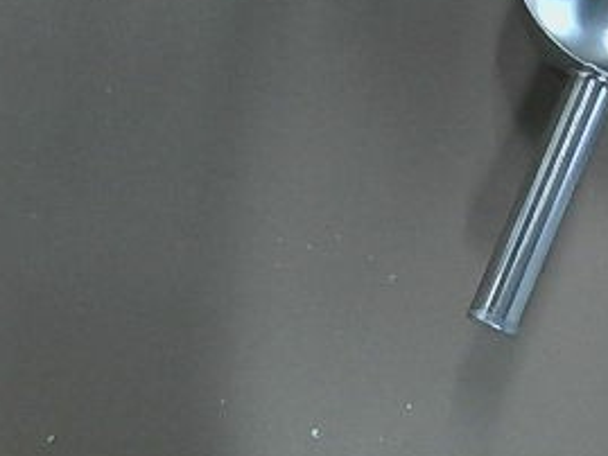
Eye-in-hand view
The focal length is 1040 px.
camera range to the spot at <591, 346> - 392 mm
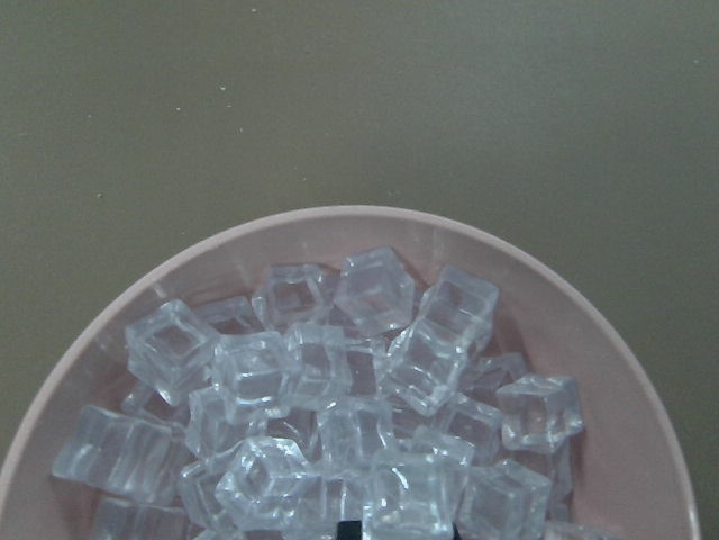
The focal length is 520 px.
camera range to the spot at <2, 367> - 234 mm
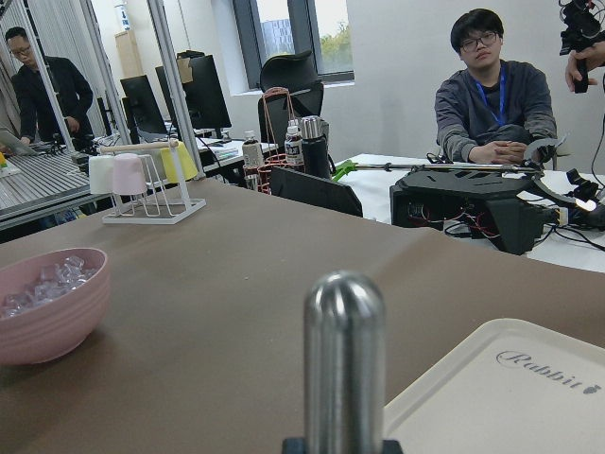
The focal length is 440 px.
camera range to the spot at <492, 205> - 776 mm
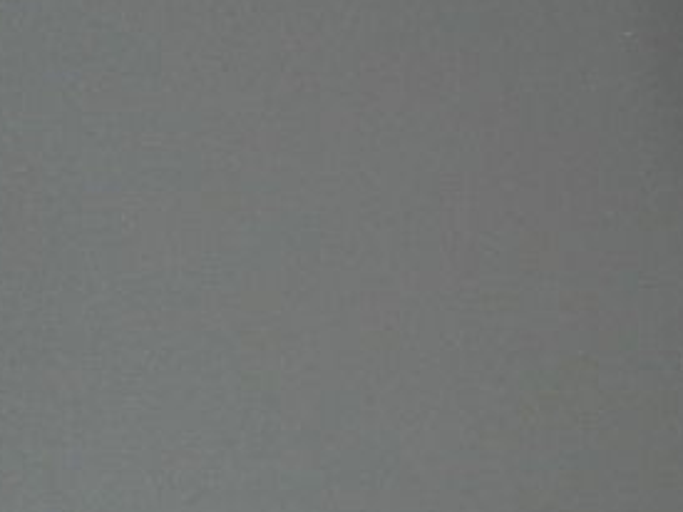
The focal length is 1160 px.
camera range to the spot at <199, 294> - 356 mm
